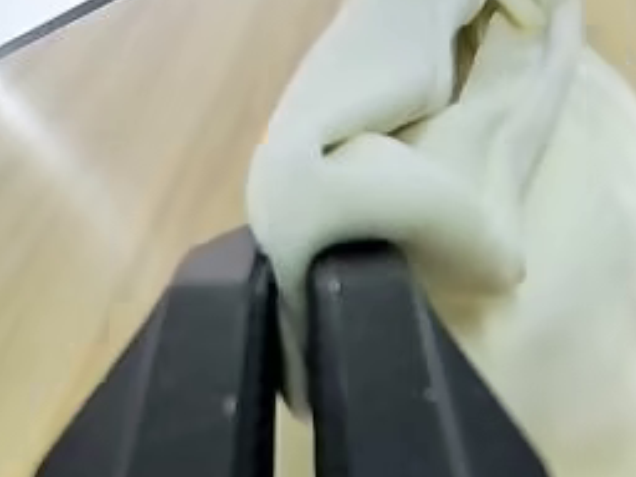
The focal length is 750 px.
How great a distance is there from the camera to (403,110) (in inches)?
4.11

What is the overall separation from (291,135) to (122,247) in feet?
1.092

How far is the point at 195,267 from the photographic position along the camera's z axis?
8.2 centimetres

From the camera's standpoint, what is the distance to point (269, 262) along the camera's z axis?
0.084 meters

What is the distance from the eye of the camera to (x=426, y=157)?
97 mm

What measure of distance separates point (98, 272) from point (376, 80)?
0.328 meters

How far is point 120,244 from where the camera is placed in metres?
0.414

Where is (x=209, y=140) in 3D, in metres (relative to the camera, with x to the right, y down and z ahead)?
(-0.067, -0.061, 0.457)

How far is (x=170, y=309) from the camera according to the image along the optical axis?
7.4 cm

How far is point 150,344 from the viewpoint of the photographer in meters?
0.071

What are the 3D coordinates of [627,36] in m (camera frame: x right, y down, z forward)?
(0.139, -0.092, 0.338)

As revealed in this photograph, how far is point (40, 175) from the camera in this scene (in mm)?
539

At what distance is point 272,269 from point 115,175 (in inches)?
16.59

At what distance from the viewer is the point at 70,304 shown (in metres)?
0.393

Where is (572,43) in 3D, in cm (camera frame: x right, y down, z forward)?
(4.3, -3.3, 12.6)

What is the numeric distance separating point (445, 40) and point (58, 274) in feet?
1.146

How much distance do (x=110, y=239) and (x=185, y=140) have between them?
0.088m
